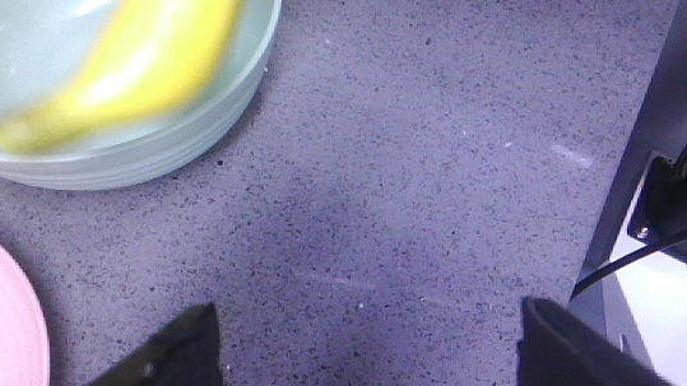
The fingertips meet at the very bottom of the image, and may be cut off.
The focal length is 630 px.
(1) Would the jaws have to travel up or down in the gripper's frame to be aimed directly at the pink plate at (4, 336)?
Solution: Down.
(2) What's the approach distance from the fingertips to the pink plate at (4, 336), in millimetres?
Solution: ~169 mm.
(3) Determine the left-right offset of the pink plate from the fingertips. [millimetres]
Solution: 174 mm to the left.
